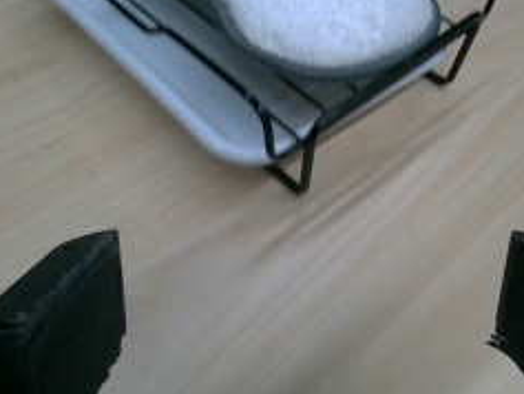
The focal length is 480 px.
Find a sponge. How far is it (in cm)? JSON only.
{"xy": [330, 18], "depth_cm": 19.1}
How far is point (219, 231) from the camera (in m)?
0.195
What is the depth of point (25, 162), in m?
0.209
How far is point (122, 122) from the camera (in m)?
0.225
